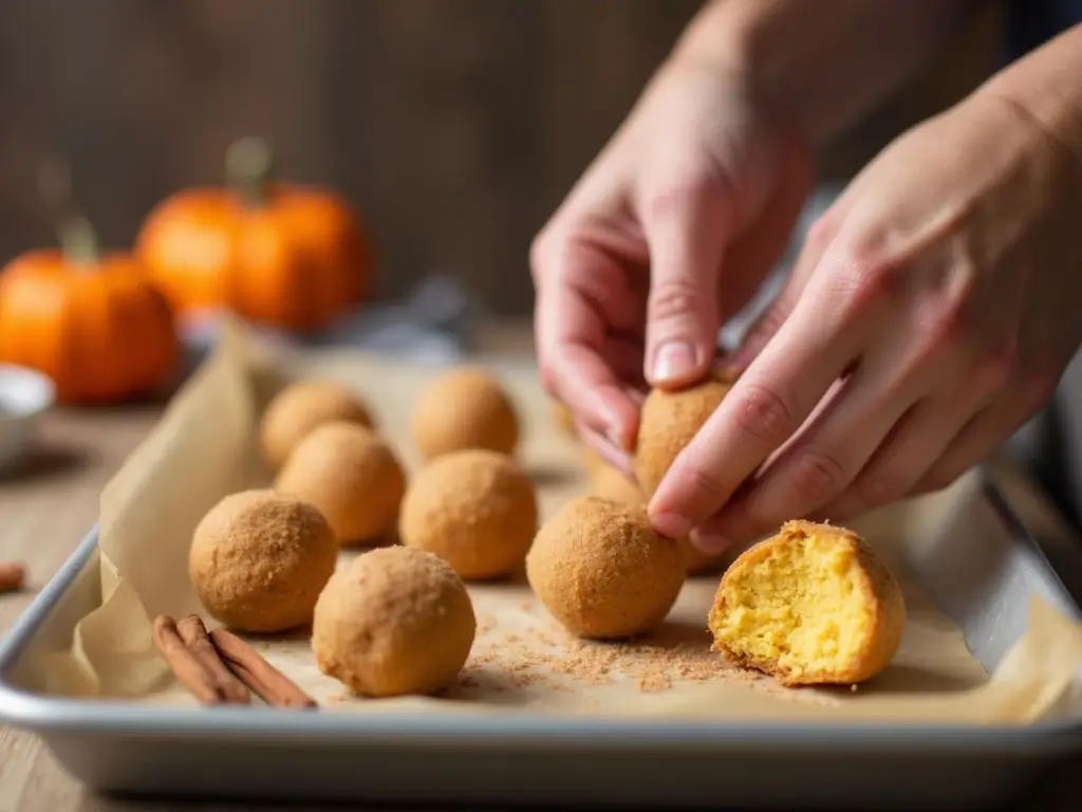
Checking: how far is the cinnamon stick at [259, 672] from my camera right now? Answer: 0.471 meters.
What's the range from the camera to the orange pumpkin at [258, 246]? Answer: 0.893 meters.
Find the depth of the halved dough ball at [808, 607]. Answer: 0.483 meters.
